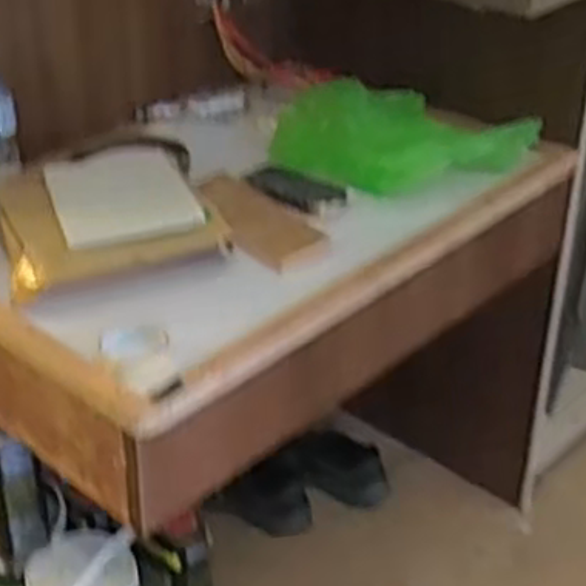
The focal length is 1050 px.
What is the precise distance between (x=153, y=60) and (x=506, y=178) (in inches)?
23.40

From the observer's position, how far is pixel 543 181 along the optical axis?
1.575 meters

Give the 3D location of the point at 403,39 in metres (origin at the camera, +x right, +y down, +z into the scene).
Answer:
(0.176, -0.408, 1.712)

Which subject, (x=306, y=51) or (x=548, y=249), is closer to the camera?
(x=548, y=249)

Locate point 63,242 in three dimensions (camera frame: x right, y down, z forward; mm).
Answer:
(-277, -61, 1258)

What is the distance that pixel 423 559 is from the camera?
5.959 ft

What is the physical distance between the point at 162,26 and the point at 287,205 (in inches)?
17.89

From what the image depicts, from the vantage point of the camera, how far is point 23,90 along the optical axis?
1508 mm

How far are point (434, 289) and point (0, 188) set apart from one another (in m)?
0.607

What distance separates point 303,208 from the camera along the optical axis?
1424mm

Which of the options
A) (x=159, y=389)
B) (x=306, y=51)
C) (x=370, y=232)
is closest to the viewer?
(x=159, y=389)

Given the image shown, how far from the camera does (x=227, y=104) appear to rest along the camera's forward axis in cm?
171.0

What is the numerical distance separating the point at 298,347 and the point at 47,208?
36.6 cm

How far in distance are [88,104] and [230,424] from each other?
0.702 metres

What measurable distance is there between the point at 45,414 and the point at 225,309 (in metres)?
0.246

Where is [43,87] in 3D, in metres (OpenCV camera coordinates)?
(-0.367, -0.304, 1.530)

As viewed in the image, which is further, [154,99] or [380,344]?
[154,99]

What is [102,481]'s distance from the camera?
1185mm

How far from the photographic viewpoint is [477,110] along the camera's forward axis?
168.8 cm

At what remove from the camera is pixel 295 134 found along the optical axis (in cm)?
153.5

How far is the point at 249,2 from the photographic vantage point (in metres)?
1.849

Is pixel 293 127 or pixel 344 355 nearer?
pixel 344 355

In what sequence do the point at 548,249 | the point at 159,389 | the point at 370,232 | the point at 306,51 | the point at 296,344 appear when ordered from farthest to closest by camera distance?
the point at 306,51
the point at 548,249
the point at 370,232
the point at 296,344
the point at 159,389
